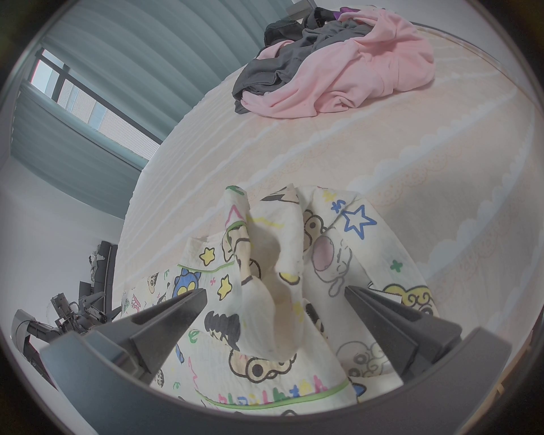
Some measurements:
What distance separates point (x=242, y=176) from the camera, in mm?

186 millimeters

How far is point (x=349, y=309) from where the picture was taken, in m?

0.081 meters

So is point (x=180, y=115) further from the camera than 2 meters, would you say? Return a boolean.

false

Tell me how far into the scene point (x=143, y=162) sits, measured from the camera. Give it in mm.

1299 millimeters

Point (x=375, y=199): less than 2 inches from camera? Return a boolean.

false

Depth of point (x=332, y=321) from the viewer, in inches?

3.1 inches

